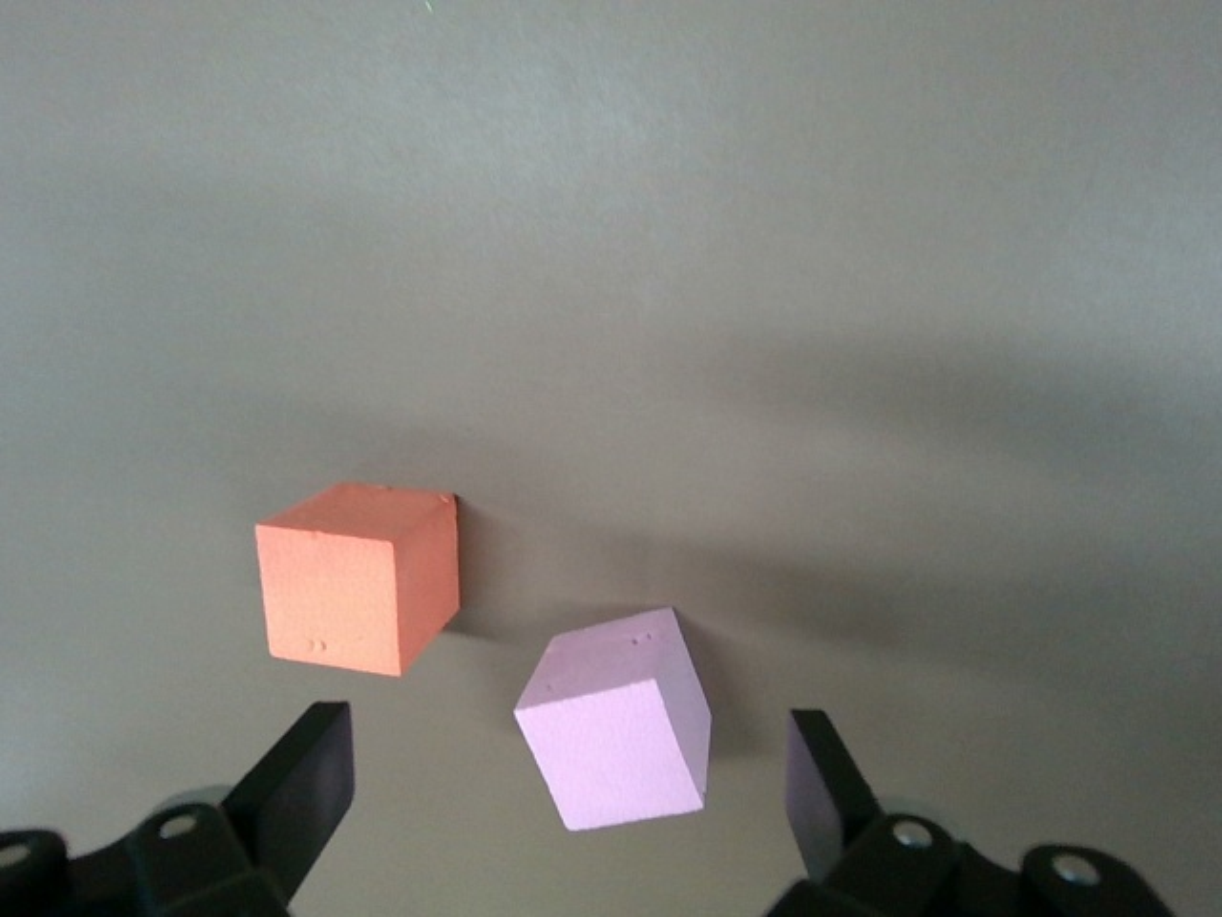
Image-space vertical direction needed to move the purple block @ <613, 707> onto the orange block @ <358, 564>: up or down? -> Up.
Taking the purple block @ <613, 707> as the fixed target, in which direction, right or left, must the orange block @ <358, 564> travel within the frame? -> Right.
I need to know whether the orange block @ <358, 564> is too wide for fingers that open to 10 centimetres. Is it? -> No.
